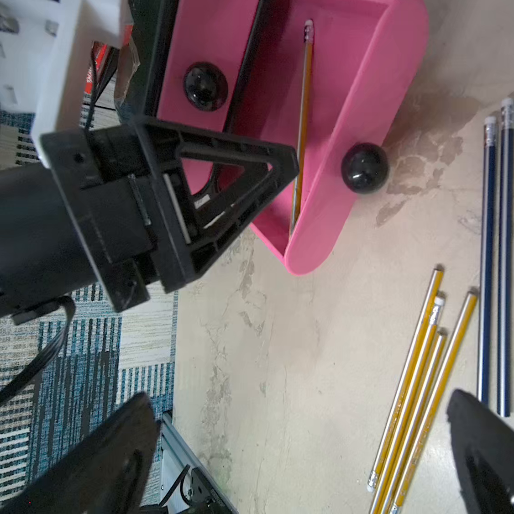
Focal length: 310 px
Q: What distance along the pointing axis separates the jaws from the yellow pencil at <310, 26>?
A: roughly 246 millimetres
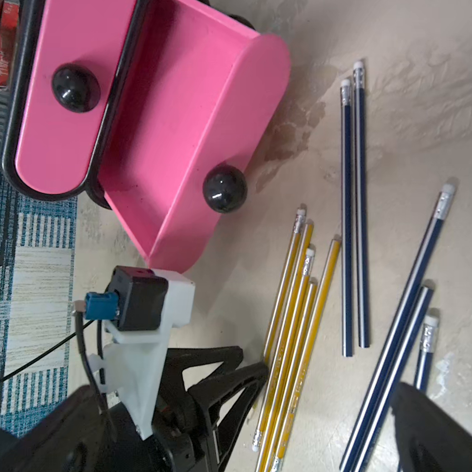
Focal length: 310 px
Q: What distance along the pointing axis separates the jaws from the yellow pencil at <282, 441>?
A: roughly 90 millimetres
